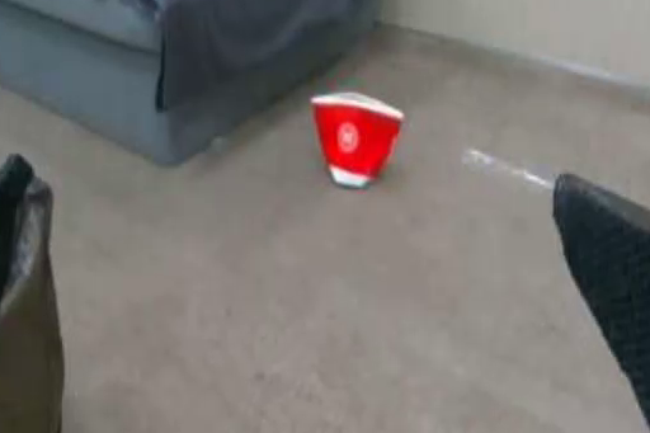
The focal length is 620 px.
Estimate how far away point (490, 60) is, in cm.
139.8
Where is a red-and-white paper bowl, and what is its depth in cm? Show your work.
Pixel: (357, 126)
Endpoints: (322, 145), (400, 130)
Apparent size = sqrt((400 - 322)^2 + (145 - 130)^2) = 79 px
Real size ≈ 12.9 cm
Depth = focal length * real size / apparent size = 620 * 12.9 / 79 = 101.2 cm
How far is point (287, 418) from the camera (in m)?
0.699
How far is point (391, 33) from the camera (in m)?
1.542
